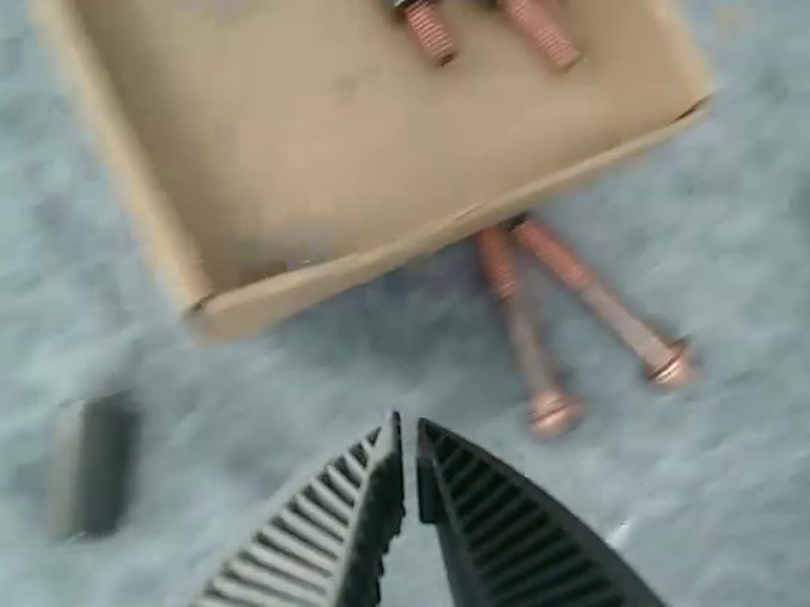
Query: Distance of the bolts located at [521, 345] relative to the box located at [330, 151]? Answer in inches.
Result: 3.1 in
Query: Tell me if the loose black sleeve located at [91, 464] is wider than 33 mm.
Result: No
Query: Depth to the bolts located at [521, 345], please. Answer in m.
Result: 0.204 m
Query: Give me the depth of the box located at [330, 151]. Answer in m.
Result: 0.198 m
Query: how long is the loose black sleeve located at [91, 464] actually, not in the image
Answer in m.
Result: 0.035 m
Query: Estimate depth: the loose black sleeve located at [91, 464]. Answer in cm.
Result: 16.8 cm
